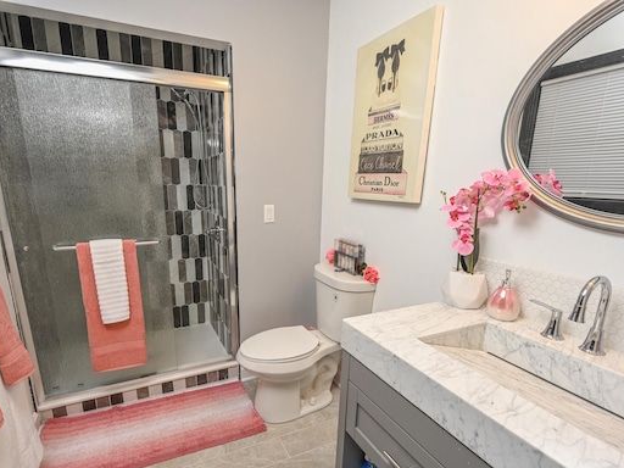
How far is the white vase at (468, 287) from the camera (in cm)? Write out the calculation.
Edge pixels: (442, 290), (488, 290)
True span: about 15.9 cm
Apparent span = 488 - 442 = 46 px
Focal length: about 320 px
Distance from the camera = focal length * true span / apparent span = 320 * 15.9 / 46 = 110.6 cm
